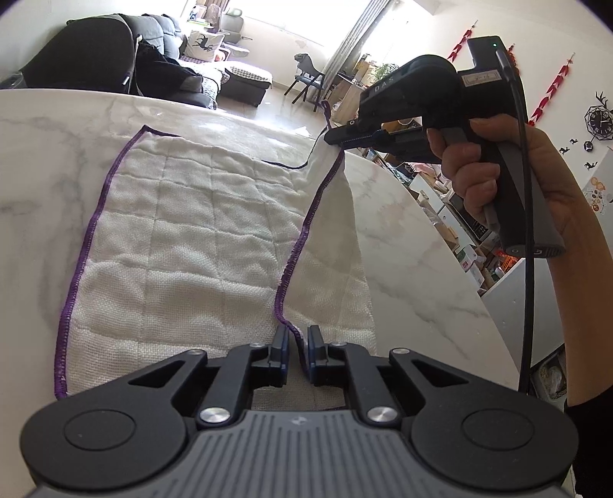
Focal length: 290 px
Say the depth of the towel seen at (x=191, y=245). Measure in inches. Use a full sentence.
In camera coordinates, the towel seen at (x=191, y=245) has a depth of 7.5 in.
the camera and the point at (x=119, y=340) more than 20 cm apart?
No
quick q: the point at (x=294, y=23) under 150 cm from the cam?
No
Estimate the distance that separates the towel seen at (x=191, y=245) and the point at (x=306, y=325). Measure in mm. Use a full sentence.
From the towel seen at (x=191, y=245) to the point at (x=306, y=325) it is 97 mm.
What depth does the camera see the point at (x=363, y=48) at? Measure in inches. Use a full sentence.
The depth of the point at (x=363, y=48) is 148.6 in.
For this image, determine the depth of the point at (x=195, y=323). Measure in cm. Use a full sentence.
The point at (x=195, y=323) has a depth from the camera of 15.3 cm.
